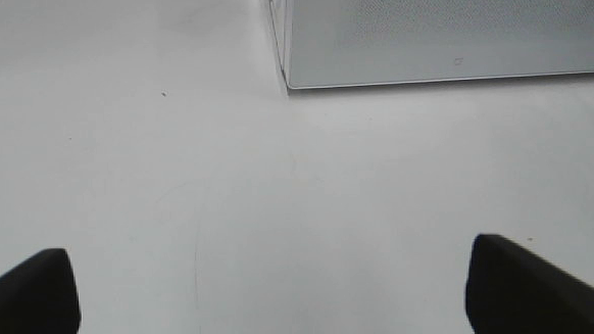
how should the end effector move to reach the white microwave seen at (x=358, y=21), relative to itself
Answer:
Right by 0.084 metres / up by 0.044 metres / forward by 0.385 metres.
